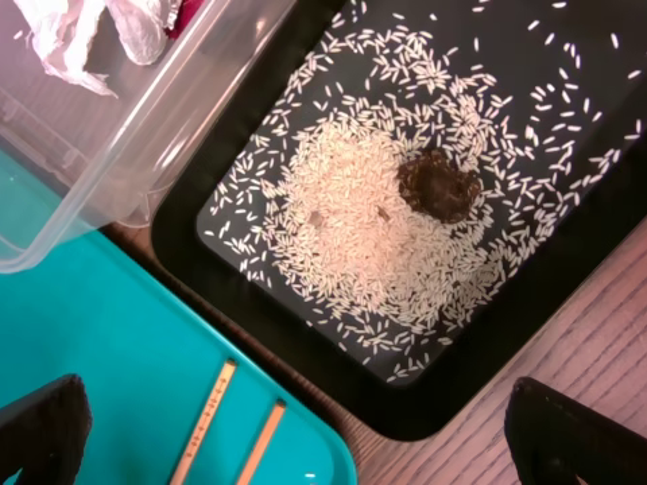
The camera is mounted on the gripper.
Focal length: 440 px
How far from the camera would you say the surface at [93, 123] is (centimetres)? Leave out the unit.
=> 25.4
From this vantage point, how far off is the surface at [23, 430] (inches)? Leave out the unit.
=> 2.8
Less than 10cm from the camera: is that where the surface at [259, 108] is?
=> Nope.
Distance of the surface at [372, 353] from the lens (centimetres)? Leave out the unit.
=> 26.7
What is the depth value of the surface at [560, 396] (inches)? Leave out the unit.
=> 3.3
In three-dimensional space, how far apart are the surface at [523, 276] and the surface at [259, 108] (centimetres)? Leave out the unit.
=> 17.4
